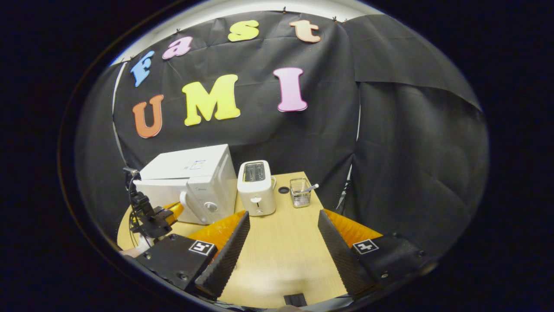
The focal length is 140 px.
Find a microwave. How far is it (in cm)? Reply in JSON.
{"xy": [191, 182], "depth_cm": 33.6}
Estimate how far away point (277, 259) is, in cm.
31.5
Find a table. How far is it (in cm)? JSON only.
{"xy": [281, 251], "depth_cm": 34.5}
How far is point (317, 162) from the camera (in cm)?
89.0
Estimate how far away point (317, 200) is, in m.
0.557
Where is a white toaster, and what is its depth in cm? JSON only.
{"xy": [256, 187], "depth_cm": 44.4}
